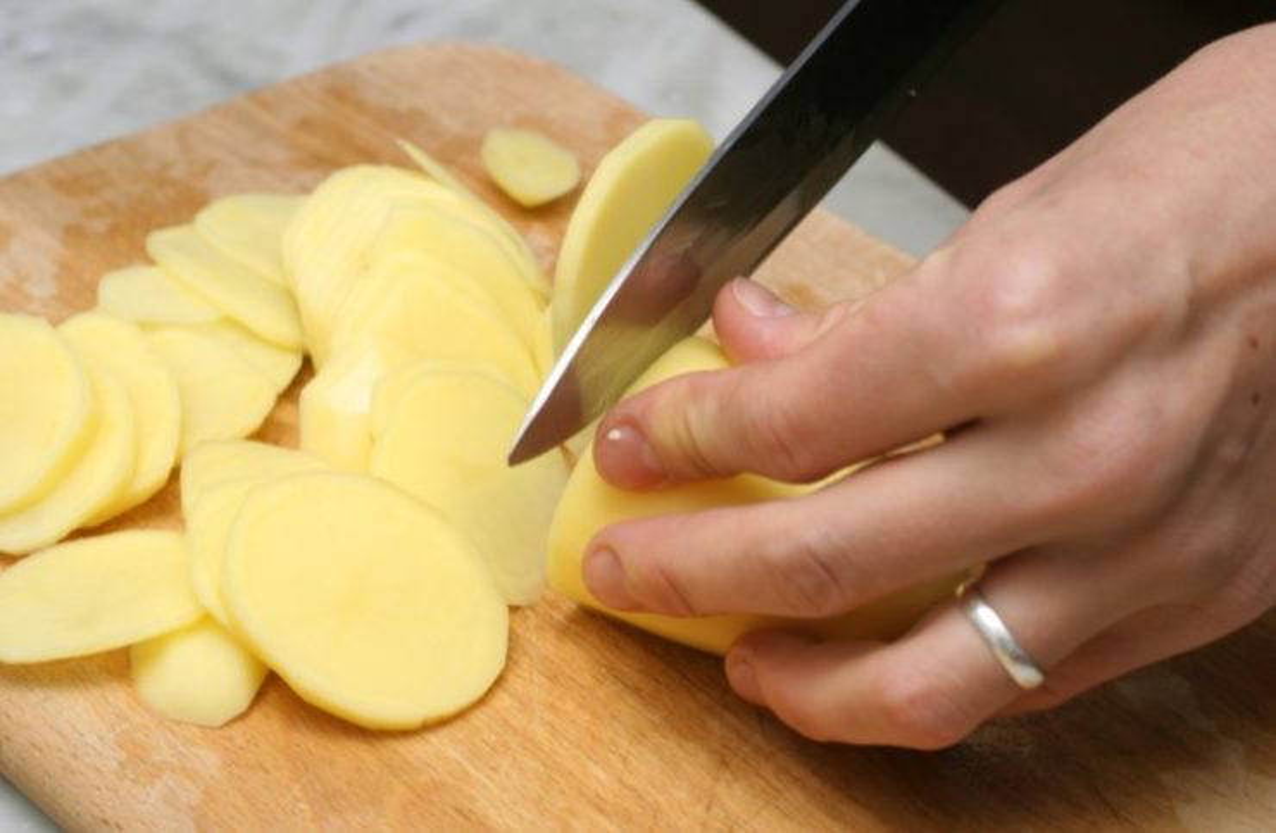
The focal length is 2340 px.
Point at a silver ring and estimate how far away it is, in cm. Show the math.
Position in the image: (999, 638)
Edge pixels: (961, 585), (1035, 687)
Span in pixels = sqrt((1035 - 961)**2 + (687 - 585)**2) = 126 px
Physical span ~ 2.0 cm
Distance = focal length * physical span / span in pixels = 2340 * 2.0 / 126 = 37.1 cm
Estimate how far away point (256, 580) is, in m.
0.41
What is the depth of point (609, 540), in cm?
40.7
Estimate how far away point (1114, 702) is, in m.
0.44
